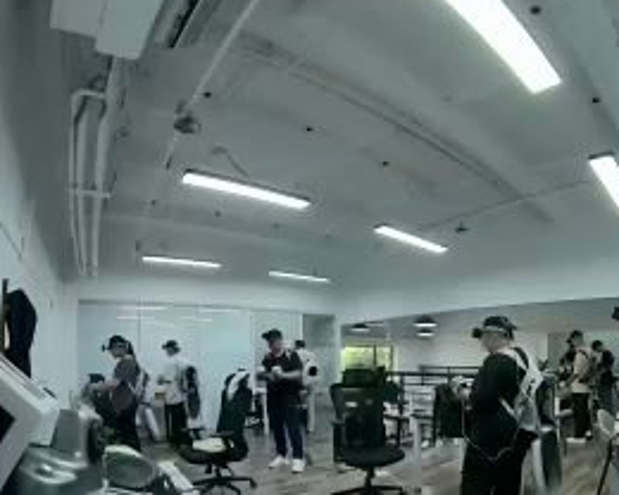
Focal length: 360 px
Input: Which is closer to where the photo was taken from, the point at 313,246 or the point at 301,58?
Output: The point at 301,58
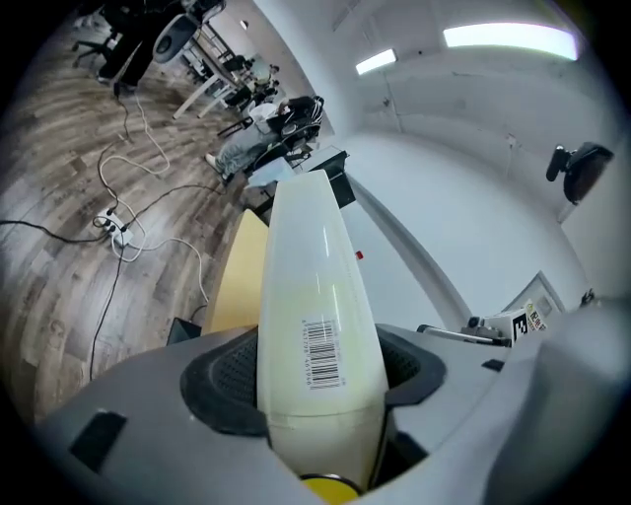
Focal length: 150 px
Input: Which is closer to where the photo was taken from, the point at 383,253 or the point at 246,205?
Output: The point at 383,253
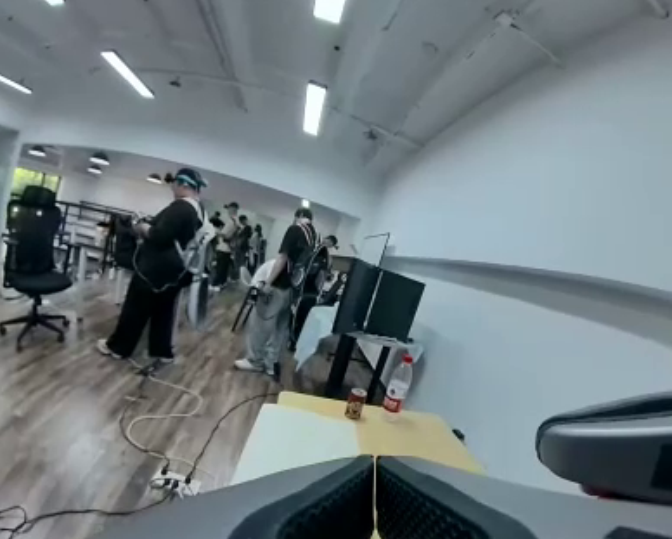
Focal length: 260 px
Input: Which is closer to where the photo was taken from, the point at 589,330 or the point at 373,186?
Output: The point at 589,330
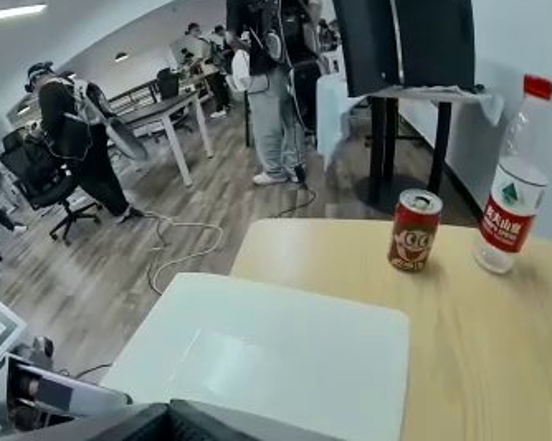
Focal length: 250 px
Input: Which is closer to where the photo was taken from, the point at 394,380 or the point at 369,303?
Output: The point at 394,380
